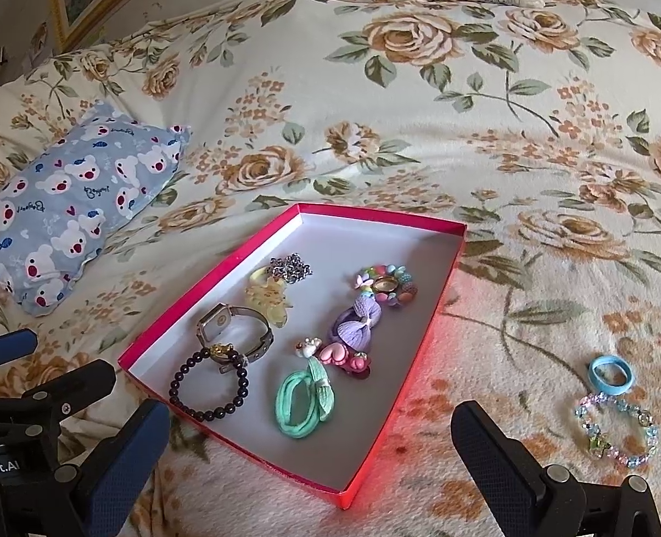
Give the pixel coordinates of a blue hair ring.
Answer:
(609, 375)

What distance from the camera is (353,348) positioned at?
9.50 inches

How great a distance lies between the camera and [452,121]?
52.4 centimetres

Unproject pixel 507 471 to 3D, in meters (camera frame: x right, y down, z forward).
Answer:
(0.045, 0.049, 0.065)

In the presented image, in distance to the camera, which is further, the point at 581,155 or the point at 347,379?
the point at 581,155

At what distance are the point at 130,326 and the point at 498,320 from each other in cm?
39.0

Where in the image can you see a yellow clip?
[270, 298]

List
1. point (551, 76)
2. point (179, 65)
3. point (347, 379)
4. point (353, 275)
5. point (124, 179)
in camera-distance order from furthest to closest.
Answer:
point (179, 65)
point (124, 179)
point (551, 76)
point (353, 275)
point (347, 379)

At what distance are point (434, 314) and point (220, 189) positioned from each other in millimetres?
544

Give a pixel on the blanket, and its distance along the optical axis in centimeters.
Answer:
[522,200], 40.2 centimeters

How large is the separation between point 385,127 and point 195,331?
47.3 cm

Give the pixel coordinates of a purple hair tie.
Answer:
(352, 324)

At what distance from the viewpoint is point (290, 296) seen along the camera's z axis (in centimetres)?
31.2

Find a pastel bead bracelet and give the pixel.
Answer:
(617, 430)

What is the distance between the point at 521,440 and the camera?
0.504ft

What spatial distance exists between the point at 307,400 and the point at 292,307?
10.7 cm

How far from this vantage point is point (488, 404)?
0.598 feet

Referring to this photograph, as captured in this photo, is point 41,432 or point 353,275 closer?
point 41,432

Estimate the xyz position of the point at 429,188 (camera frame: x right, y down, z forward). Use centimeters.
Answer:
(14.8, -12.1, 48.1)

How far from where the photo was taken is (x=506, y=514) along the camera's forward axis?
2.36 inches

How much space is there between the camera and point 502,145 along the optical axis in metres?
0.51

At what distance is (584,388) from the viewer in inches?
6.76

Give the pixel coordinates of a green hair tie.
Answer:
[308, 398]
